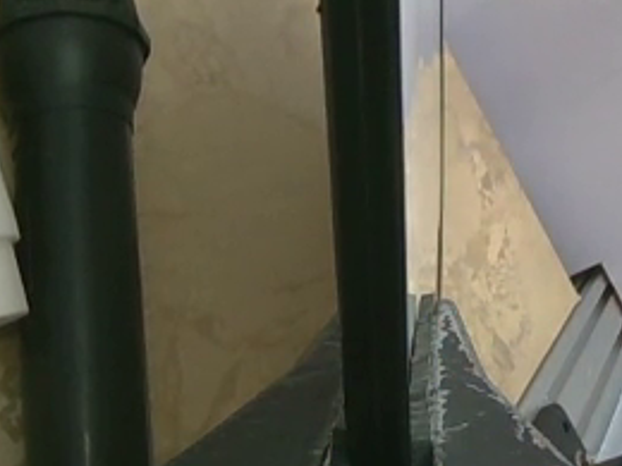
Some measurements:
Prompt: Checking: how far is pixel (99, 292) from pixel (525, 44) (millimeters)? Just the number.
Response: 469

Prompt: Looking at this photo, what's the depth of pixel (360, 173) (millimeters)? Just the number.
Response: 79

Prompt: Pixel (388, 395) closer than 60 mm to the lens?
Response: no

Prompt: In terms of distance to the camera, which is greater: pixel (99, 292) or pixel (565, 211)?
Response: pixel (565, 211)

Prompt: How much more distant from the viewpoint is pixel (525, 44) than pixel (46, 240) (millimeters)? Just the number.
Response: 386

